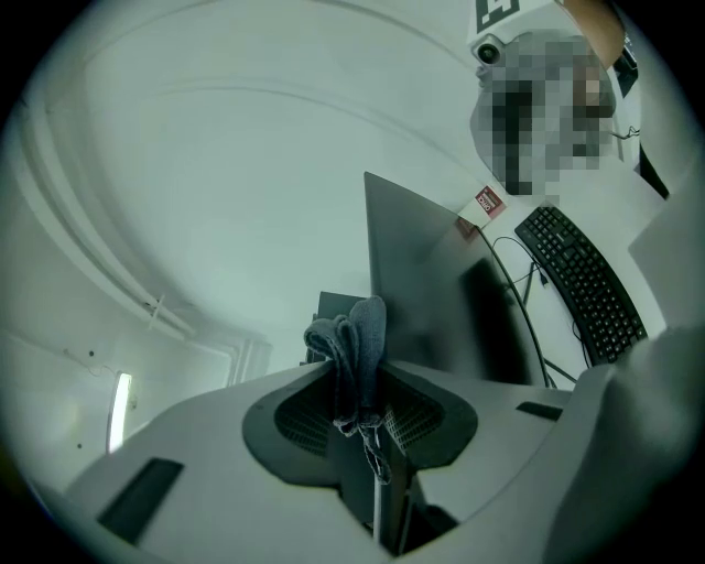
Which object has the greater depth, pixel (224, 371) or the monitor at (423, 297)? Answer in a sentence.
Out of pixel (224, 371) and the monitor at (423, 297), the one further from the camera is pixel (224, 371).
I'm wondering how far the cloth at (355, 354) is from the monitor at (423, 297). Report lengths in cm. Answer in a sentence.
The segment joining the monitor at (423, 297) and the cloth at (355, 354) has a length of 11.6 centimeters.
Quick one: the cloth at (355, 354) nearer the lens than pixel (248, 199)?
Yes.
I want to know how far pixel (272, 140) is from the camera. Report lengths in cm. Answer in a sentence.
The estimated depth of pixel (272, 140) from the camera is 44.9 centimeters.
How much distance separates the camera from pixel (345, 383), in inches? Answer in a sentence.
In this image, the depth of pixel (345, 383) is roughly 3.4 inches.
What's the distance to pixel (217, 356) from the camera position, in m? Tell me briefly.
In camera coordinates, pixel (217, 356) has a depth of 1.934 meters.
